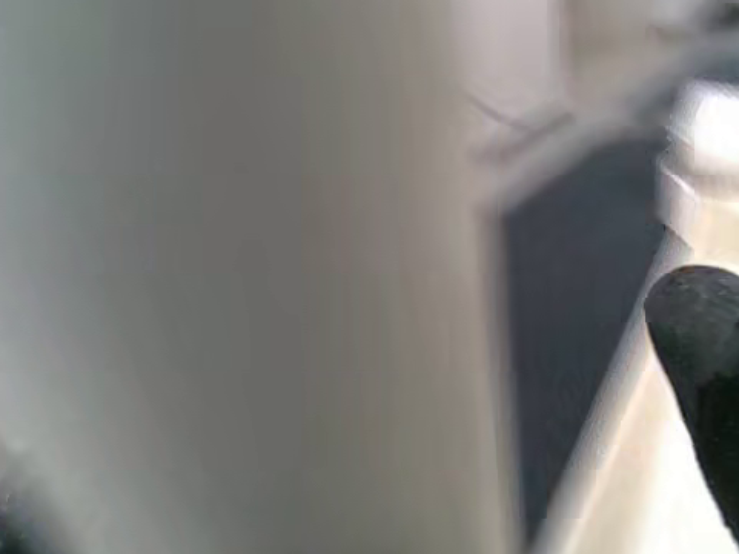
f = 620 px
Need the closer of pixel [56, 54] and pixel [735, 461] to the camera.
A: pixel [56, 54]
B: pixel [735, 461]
A: pixel [56, 54]

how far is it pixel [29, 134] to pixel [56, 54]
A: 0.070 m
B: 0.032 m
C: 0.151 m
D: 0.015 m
B: 0.032 m

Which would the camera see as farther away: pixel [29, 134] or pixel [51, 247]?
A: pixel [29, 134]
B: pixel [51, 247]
A: pixel [29, 134]

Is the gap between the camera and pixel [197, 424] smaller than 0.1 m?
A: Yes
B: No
A: Yes

